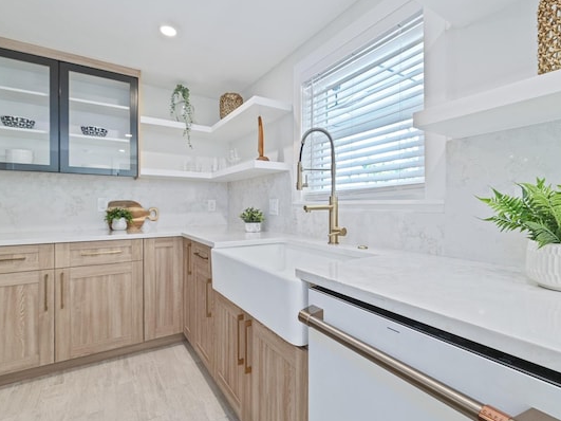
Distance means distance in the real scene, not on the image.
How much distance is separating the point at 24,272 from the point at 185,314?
108 cm

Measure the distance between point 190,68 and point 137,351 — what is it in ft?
7.59

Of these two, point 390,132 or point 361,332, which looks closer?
point 361,332

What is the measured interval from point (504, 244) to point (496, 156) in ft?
1.04

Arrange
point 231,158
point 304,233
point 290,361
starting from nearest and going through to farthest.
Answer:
point 290,361 < point 304,233 < point 231,158

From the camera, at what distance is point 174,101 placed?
9.83ft

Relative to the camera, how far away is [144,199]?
289 cm

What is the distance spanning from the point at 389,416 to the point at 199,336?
5.66 ft

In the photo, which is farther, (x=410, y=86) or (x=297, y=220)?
(x=297, y=220)

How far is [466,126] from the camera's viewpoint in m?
1.00

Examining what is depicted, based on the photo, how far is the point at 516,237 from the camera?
3.19 ft

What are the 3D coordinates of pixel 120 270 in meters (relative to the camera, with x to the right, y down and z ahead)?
(-1.18, 0.44, 2.28)

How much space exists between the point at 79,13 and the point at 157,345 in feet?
7.71

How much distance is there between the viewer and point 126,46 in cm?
221

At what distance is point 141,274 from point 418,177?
2072mm

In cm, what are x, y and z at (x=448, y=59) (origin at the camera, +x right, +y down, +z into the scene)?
(69, -61, 120)

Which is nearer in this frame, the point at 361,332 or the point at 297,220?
the point at 361,332

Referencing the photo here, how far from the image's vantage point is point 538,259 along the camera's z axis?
711 mm

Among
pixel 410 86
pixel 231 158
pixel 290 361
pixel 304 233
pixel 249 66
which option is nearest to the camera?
pixel 290 361

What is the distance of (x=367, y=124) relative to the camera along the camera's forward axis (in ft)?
5.43

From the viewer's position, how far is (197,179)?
2980 mm

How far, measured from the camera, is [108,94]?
2.55 metres

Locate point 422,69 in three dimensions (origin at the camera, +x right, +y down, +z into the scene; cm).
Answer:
(65, -65, 136)
